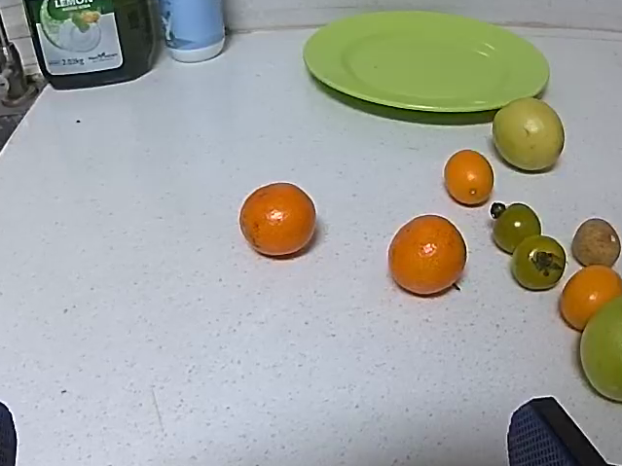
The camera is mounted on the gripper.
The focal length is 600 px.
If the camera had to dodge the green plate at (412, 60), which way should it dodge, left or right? left
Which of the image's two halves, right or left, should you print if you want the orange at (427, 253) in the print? right
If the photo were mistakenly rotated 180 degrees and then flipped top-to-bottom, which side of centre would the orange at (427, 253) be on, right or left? left
